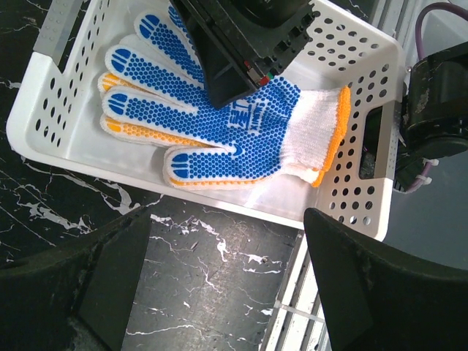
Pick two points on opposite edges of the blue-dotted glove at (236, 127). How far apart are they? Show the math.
True size ≈ 18.7 cm
Endpoints: (138, 90), (331, 163)
Size in the image = sqrt((331 - 138)^2 + (163 - 90)^2) = 206 px
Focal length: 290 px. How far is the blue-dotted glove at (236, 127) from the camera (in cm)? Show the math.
Depth = focal length * true size / size in the image = 290 * 18.7 / 206 = 26.3 cm
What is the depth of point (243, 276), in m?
0.292
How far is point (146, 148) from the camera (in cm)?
26.8
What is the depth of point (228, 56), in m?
0.180
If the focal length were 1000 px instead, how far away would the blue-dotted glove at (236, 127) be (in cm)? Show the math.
Depth = focal length * true size / size in the image = 1000 * 18.7 / 206 = 90.8 cm
